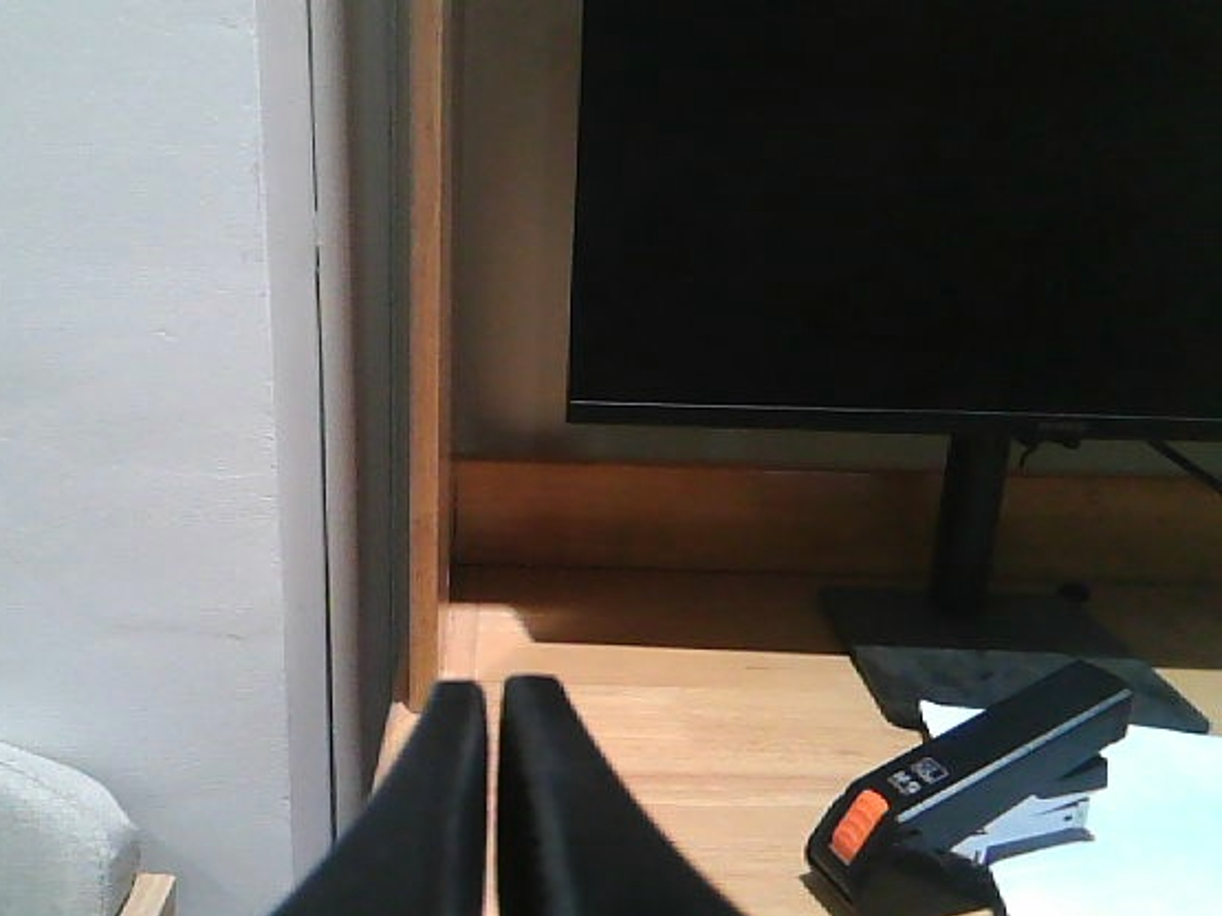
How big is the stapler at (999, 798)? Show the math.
Physical size ≈ 14.2 cm
Edges: (836, 888), (1125, 730)
Apparent size = √((1125 - 836)² + (888 - 730)²) = 329 px
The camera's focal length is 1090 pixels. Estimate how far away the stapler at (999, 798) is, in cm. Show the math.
Depth = focal length × physical size / apparent size = 1090 × 14.2 / 329 = 47.0 cm
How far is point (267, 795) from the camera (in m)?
0.61
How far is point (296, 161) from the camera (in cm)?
56.1
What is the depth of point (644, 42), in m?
0.54
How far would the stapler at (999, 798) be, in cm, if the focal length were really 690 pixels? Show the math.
Depth = focal length × physical size / apparent size = 690 × 14.2 / 329 = 29.8 cm
